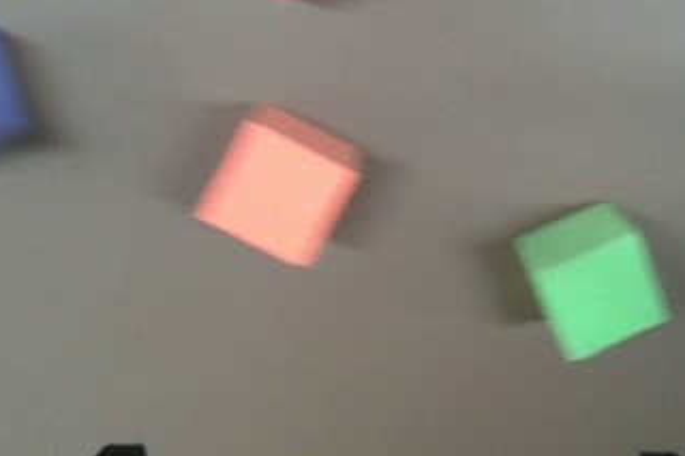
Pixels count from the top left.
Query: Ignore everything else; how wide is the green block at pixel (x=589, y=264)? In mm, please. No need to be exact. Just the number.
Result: 66
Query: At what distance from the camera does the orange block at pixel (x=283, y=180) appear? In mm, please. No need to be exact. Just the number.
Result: 427
